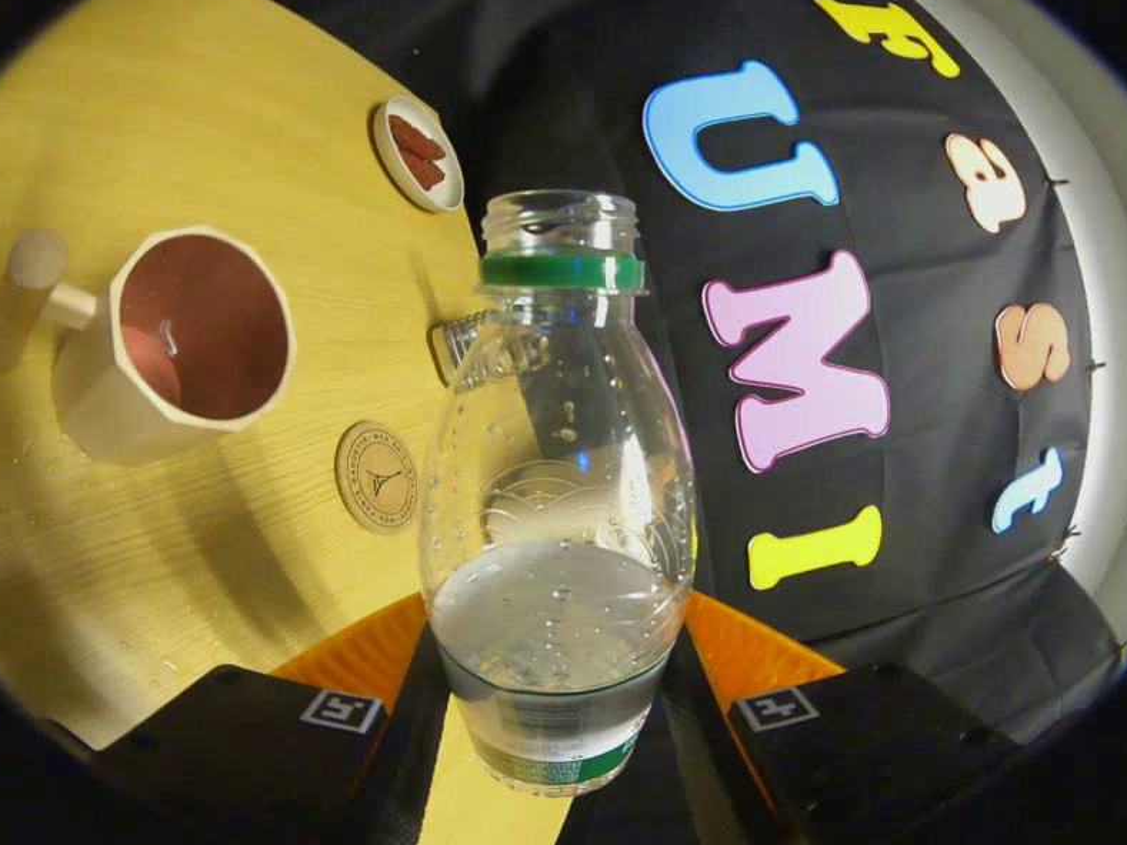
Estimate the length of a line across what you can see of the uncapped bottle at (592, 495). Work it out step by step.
Real span ≈ 5.7 cm
Edges: (426, 479), (696, 506)
Span in pixels = √((696 - 426)² + (506 - 479)²) = 271 px
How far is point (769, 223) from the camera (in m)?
0.637
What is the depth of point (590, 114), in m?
0.656
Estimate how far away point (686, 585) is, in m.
0.096
